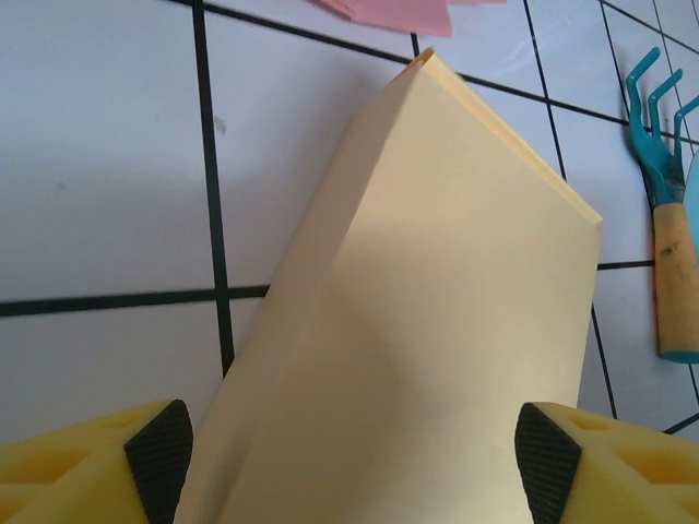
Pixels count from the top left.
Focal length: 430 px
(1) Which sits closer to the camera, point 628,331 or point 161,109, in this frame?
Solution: Point 161,109.
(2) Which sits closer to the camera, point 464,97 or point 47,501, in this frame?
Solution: Point 47,501.
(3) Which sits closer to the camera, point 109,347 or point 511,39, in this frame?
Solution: Point 109,347.
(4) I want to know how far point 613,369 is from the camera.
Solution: About 9.2 inches.
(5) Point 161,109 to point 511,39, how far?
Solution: About 8.1 inches.
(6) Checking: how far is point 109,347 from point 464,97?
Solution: About 5.4 inches.
